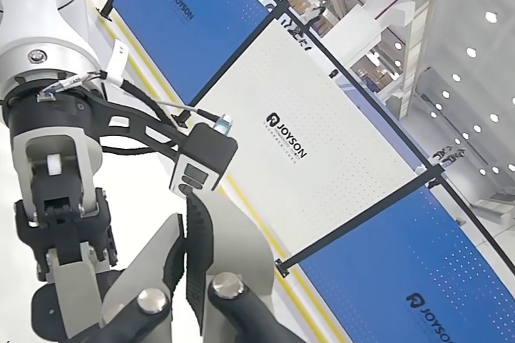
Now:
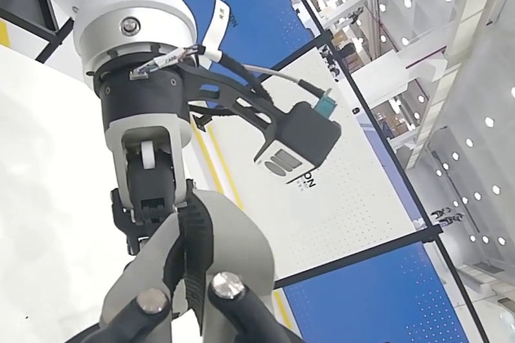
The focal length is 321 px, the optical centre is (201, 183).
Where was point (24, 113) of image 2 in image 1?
out of view
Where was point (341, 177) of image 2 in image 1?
[332, 140]
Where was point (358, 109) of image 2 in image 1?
[335, 72]
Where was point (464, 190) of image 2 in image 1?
[462, 126]
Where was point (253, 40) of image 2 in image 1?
[212, 29]
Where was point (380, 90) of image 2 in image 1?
[354, 47]
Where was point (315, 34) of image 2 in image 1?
[272, 7]
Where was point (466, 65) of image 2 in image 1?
[434, 1]
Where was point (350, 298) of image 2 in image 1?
[368, 259]
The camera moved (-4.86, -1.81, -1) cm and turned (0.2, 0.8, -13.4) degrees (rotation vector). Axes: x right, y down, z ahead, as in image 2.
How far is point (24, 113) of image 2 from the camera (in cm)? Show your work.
Same point in image 1: out of view, so can't triangulate
Depth by eye ~ 39.3 cm
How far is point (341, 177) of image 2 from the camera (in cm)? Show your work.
Same point in image 1: (332, 140)
Lens distortion: small
Without the rotation = (332, 140) rotated by (-0.2, -0.8, 13.4) degrees = (333, 172)
Disparity in x = 333 - 341 = -8 px, too small to triangulate
Depth by eye ~ 144.4 cm
